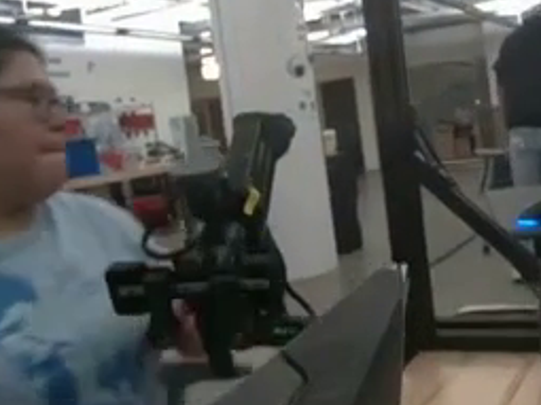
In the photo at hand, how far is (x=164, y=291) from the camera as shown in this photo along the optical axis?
25.22 inches

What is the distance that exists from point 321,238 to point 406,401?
154.86 inches

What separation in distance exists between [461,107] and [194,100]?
2061mm

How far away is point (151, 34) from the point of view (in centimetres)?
551.6

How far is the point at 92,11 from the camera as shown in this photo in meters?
5.503

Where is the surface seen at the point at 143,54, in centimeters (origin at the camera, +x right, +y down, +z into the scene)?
(-94.0, -113.6, 551.7)

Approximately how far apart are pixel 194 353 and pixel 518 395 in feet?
1.007

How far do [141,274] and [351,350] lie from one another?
57.8cm

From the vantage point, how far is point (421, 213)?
78.8 centimetres

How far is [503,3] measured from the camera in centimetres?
506.5

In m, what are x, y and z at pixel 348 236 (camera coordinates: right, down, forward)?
(0.569, 0.241, 4.947)

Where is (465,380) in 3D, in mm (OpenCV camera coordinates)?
(203, 186, 704)

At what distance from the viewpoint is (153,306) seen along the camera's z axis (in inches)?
25.51

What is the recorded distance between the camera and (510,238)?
74.3cm

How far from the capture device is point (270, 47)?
4.260m

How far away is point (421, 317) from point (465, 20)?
184.01 inches

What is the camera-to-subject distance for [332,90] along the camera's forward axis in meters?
4.958

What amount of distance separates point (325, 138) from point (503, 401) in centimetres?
433.6

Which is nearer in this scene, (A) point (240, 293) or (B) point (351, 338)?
(B) point (351, 338)
